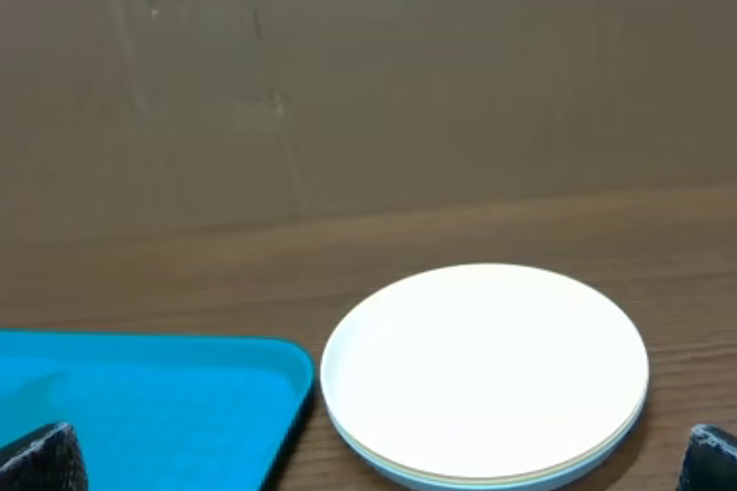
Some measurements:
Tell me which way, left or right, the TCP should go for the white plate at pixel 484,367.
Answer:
Right.
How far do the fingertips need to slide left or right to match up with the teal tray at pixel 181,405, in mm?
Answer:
130 mm left.
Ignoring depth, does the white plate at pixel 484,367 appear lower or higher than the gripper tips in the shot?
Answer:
Higher.
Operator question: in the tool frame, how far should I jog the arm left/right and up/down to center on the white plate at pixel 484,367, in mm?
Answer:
63 mm right, 163 mm down.
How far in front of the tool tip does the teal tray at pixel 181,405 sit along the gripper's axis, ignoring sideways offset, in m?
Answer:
Approximately 0.247 m.
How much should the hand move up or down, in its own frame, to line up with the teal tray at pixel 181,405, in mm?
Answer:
200 mm down.
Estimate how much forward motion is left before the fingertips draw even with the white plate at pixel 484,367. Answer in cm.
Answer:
Approximately 23.9 cm.
